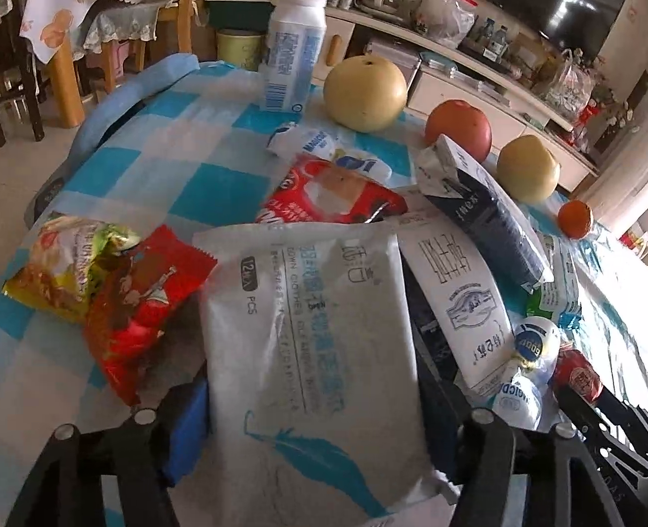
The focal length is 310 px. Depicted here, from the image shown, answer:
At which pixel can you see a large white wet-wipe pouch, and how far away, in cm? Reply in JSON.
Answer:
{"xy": [313, 350], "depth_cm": 9.9}

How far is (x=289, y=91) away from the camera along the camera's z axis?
254mm

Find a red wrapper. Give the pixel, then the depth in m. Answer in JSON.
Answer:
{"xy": [333, 190], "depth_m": 0.164}

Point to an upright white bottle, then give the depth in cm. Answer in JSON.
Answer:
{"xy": [294, 46], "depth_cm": 21.4}

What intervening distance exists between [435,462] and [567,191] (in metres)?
1.919

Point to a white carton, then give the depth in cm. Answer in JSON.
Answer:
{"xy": [463, 295], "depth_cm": 16.3}

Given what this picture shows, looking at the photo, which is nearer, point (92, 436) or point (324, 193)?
point (92, 436)

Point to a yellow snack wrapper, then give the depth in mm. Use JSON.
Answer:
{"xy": [68, 269], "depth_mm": 100}

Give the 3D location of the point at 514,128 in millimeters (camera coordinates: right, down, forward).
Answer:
(877, -628, 1108)

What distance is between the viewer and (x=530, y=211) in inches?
11.74

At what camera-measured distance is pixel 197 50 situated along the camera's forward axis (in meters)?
1.109

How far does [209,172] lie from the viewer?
205 millimetres

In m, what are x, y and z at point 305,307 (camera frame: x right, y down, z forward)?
(-0.006, 0.015, 0.104)

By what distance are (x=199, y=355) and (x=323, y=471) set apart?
0.078 metres

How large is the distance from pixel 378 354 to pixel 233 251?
6.5 centimetres

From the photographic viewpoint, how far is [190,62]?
303mm

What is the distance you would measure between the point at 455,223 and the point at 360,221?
0.235 feet

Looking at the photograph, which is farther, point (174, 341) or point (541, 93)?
point (541, 93)

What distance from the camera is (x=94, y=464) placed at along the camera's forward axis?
0.049 m

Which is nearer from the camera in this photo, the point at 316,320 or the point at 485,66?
the point at 316,320

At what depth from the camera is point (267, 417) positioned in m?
0.088

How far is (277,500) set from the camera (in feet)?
0.245

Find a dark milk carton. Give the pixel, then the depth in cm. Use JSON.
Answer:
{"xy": [489, 211], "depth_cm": 16.6}
